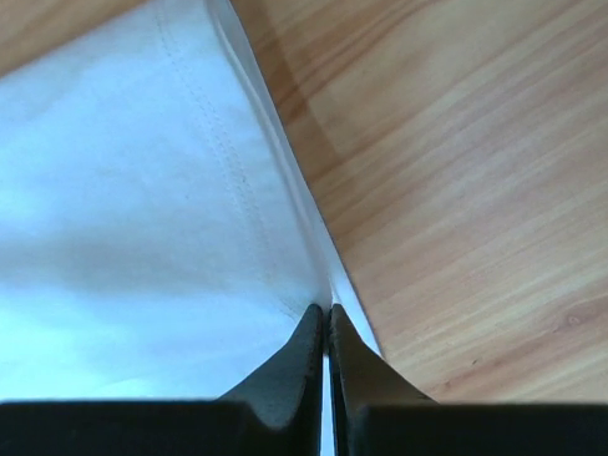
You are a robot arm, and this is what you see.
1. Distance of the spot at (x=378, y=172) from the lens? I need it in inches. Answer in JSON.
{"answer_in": 7}
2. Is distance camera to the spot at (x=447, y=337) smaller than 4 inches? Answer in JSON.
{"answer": false}
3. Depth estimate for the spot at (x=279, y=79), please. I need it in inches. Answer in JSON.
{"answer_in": 6}
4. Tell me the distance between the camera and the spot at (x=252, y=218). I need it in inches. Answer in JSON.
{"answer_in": 7}
